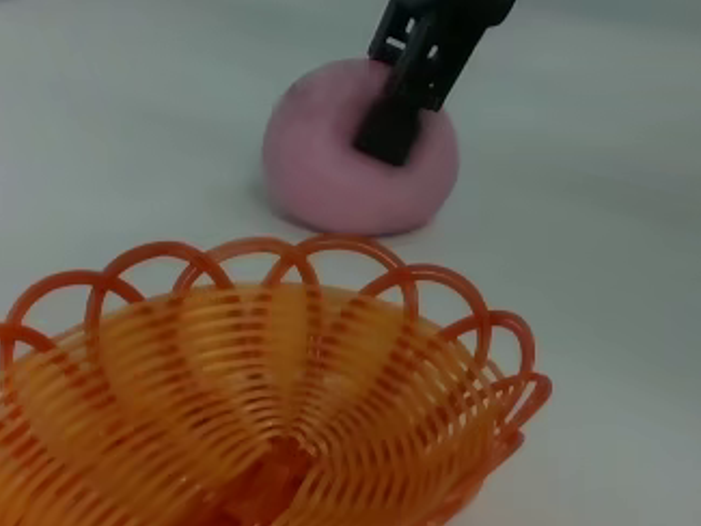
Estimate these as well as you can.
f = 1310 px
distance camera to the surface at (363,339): 0.334 meters.
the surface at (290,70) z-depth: 0.580 meters.
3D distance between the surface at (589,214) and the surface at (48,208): 0.189 meters.
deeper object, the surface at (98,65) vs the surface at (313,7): The surface at (313,7).
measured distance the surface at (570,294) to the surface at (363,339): 0.106 meters.
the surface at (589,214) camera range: 0.473 meters.
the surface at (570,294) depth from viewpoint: 0.417 meters.
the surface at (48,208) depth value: 0.433 meters.
